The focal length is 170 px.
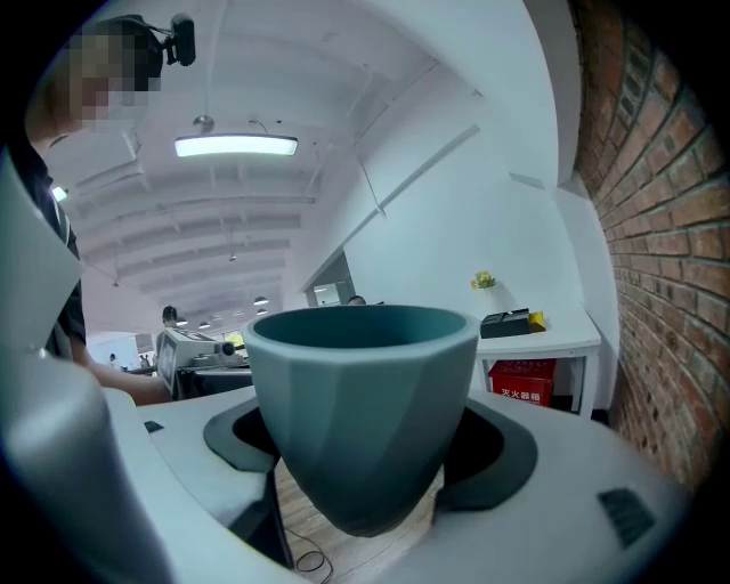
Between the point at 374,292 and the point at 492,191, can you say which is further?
the point at 374,292

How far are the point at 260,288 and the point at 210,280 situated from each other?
1.607 meters

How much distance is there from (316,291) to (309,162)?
3785 mm

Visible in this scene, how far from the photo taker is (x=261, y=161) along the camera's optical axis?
6.277 feet

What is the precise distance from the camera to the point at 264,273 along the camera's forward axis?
502.9 centimetres

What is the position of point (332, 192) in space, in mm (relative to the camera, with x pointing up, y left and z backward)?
(1574, 527, -2426)

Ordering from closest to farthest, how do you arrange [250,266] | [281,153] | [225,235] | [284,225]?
[281,153]
[225,235]
[284,225]
[250,266]

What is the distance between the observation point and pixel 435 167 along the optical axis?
1.197 meters

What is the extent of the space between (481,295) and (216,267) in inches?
239.43

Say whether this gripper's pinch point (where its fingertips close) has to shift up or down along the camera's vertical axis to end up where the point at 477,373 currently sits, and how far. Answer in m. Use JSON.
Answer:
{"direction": "down", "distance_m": 0.616}

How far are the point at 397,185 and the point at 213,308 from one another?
20.589ft

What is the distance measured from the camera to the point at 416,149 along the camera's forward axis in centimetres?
121.9

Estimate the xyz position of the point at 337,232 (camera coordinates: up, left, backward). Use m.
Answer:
(0.947, 0.453, -2.556)

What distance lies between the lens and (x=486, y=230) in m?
1.036

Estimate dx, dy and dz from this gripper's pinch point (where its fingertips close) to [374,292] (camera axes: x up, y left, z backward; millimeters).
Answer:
(62, -116, -2134)

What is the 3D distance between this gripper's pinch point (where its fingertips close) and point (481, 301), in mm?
1387

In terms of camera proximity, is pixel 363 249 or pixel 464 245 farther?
pixel 363 249

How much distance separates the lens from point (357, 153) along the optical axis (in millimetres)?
1773

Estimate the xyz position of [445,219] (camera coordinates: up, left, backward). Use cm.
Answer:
(60.1, -64.3, -126.7)

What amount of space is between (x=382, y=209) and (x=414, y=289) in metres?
0.942

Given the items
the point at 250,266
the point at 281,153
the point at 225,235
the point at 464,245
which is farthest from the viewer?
the point at 250,266

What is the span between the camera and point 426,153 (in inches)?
46.05

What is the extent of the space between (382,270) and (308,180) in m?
2.234

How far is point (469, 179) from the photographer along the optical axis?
1022mm

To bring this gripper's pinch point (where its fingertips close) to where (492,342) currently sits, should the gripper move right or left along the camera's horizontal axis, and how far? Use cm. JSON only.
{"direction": "right", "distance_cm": 61.3}

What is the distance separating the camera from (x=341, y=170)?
2123 millimetres

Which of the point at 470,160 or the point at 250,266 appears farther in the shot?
the point at 250,266
